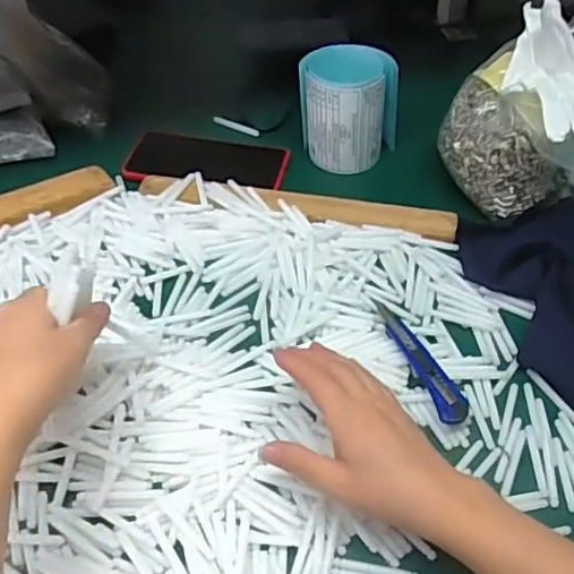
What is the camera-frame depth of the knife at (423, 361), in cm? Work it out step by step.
Opposite edges: (380, 303), (456, 425)
Real size across the line of sight: about 11.8 cm
Size in the image = sqrt((456 - 380)^2 + (425 - 303)^2) = 144 px
Focal length: about 630 px
Depth = focal length * real size / size in the image = 630 * 11.8 / 144 = 51.6 cm
